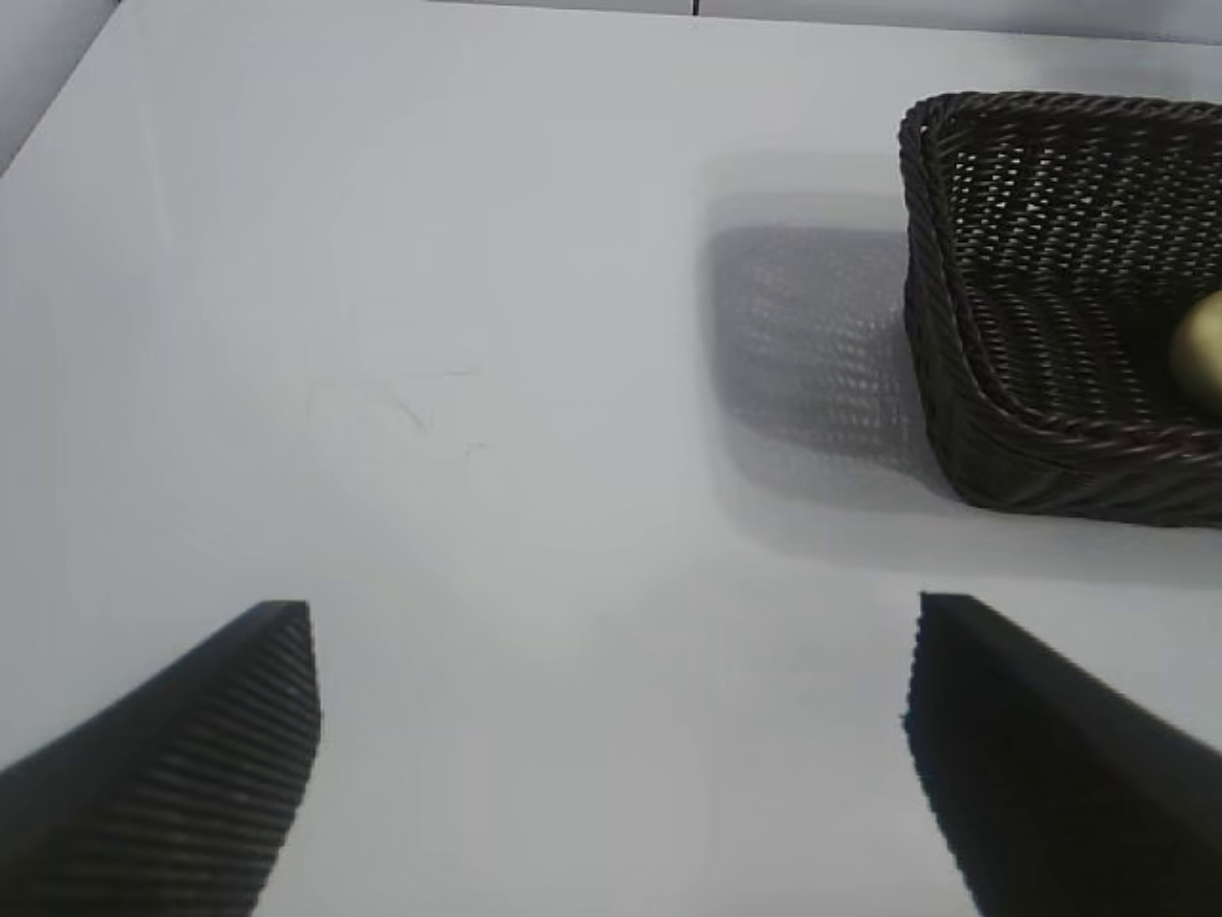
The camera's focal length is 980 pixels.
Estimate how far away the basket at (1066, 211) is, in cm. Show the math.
Actual size ≈ 19.2 cm
Edges: (1060, 94), (1060, 514)
Size in pixels = 514 - 94 = 420 px
Depth = focal length × actual size / size in pixels = 980 × 19.2 / 420 = 44.8 cm
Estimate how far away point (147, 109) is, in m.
0.573
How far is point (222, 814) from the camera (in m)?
0.087
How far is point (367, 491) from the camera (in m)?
0.417
